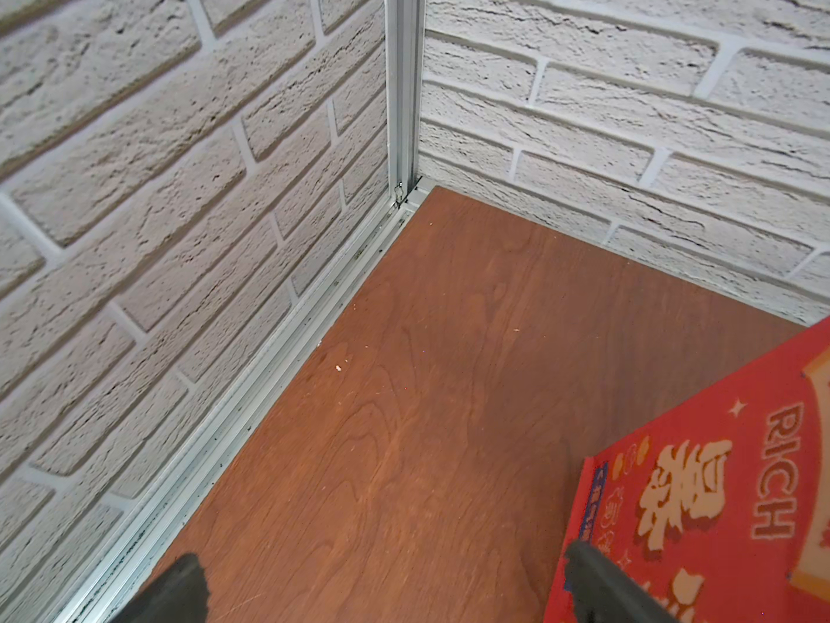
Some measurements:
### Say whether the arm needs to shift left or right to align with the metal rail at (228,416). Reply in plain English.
To grasp the metal rail at (228,416), the jaws have to slide left.

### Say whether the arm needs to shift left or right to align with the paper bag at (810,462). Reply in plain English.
To grasp the paper bag at (810,462), the jaws have to slide right.

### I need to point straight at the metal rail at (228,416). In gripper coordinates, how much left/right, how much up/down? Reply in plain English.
In the gripper's frame, pointing the fingers straight at the metal rail at (228,416) calls for a shift of 17.7 centimetres to the left and 17.7 centimetres down.

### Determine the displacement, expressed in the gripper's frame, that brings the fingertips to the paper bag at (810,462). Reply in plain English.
The fingertips will meet the paper bag at (810,462) after a gripper-frame move of 16.3 centimetres to the right, 2.2 centimetres down and 5.3 centimetres forward.

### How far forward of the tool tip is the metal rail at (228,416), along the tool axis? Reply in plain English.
In the gripper's forward direction, the gap from the tips to the metal rail at (228,416) measures 28.0 centimetres.

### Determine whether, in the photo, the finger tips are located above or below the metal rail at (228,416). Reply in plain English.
In the photo, the finger tips are below the metal rail at (228,416).

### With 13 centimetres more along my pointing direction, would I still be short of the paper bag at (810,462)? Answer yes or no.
No

